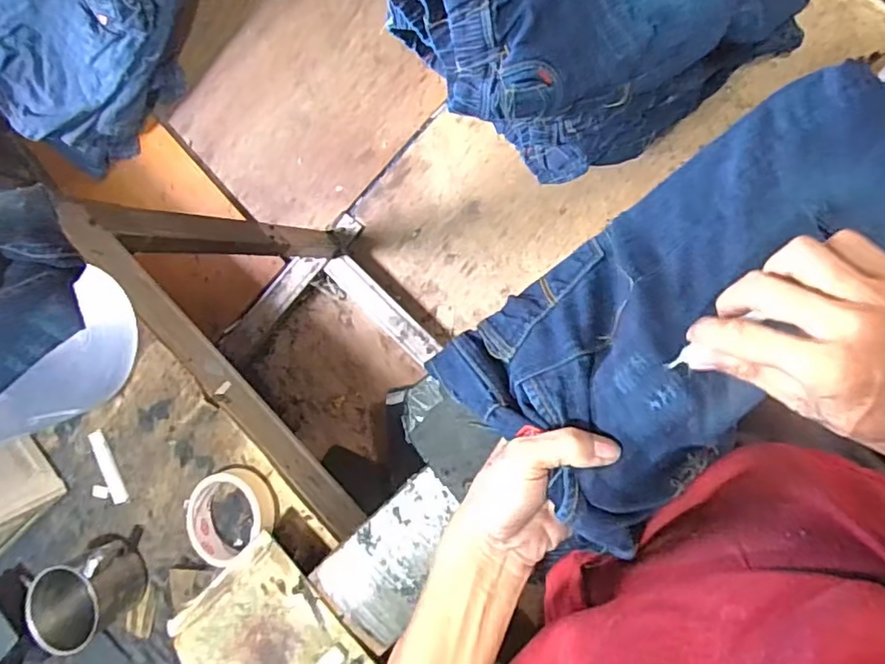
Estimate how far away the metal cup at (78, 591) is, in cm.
59.5
